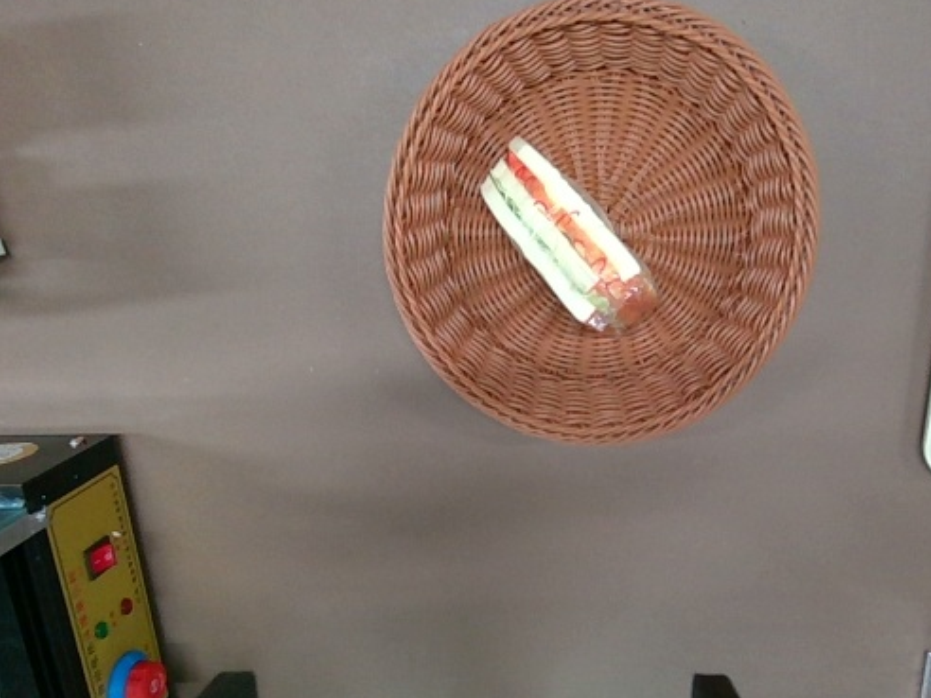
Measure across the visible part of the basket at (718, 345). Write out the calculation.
True span ~ 29.0 cm
Edges: (385, 217), (818, 217)
Span in the image = 818 - 385 = 433 px
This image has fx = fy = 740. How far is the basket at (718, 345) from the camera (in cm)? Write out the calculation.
Distance from the camera = focal length * true span / span in the image = 740 * 29.0 / 433 = 49.6 cm
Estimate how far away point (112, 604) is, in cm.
60.0
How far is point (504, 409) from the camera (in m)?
0.54
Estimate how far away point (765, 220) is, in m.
0.52
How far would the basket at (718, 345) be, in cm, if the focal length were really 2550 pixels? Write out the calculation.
Distance from the camera = focal length * true span / span in the image = 2550 * 29.0 / 433 = 170.8 cm
